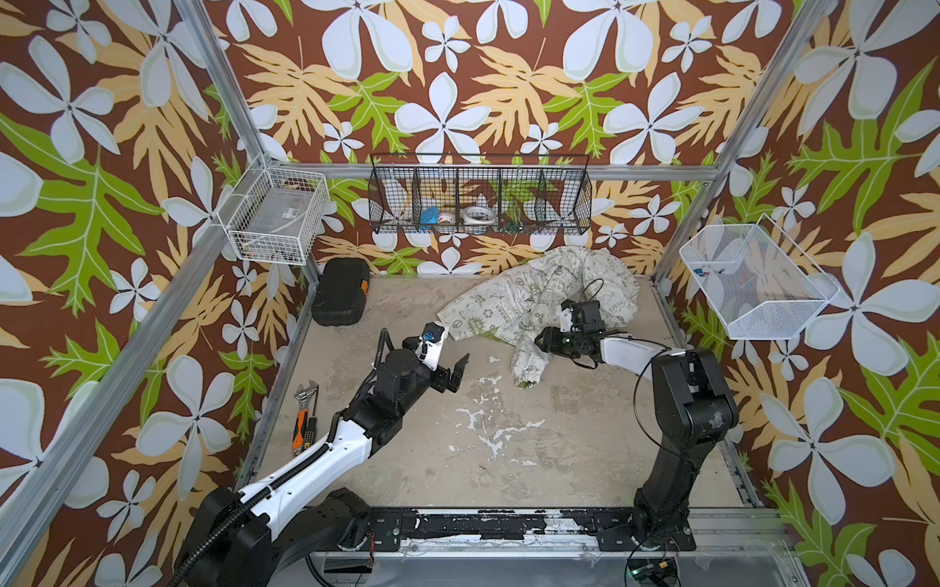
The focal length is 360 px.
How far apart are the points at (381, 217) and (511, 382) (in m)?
0.58
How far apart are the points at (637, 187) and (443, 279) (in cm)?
65.3
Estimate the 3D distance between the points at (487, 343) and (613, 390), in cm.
36.8
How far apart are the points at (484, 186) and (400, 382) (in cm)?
61.4
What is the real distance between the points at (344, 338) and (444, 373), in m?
0.50
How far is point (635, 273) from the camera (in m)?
1.28
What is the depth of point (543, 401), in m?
0.95
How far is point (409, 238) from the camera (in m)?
1.15
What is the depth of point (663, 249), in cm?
118.6
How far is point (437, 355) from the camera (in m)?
0.69
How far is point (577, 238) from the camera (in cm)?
116.2
